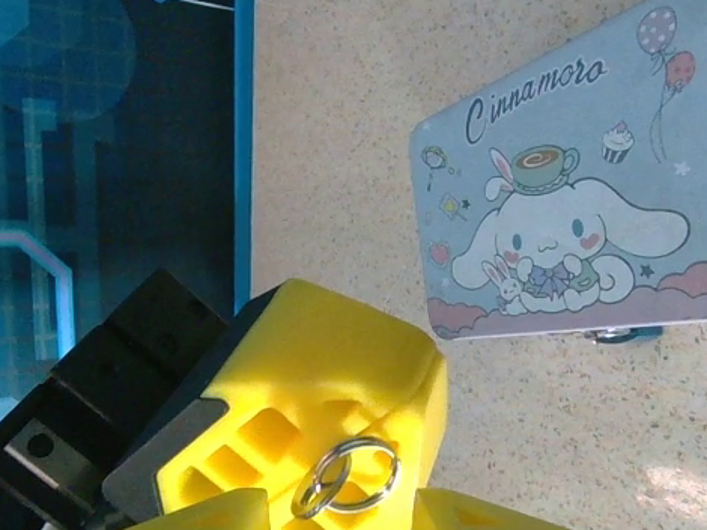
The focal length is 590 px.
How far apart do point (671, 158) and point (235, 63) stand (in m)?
0.64

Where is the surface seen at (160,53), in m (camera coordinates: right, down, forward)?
(-0.237, -0.258, 0.723)

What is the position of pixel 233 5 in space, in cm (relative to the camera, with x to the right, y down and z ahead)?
(-15.5, -33.4, 76.9)

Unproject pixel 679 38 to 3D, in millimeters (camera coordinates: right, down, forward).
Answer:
(123, -86, 231)

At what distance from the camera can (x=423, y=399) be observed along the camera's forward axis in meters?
0.10

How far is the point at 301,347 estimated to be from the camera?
0.353 ft

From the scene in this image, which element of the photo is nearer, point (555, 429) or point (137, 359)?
point (137, 359)

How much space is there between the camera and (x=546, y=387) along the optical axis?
0.37 meters

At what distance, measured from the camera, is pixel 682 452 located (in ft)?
1.00

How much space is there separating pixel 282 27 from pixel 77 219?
0.32 m

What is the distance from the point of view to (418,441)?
0.10m

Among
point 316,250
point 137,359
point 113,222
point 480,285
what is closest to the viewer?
point 137,359

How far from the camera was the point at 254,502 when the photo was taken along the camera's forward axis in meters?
0.08

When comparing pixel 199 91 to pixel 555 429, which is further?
pixel 199 91

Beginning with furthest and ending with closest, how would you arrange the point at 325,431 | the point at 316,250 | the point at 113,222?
the point at 113,222
the point at 316,250
the point at 325,431

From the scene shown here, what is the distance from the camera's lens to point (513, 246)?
29.8 cm

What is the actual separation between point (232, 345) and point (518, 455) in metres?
0.33

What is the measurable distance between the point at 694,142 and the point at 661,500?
19.6 centimetres

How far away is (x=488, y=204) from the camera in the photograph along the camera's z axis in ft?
1.02

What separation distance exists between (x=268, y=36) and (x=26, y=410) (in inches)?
23.98

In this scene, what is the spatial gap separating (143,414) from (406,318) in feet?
1.15

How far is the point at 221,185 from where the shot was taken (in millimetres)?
782

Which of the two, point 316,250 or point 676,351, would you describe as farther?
point 316,250
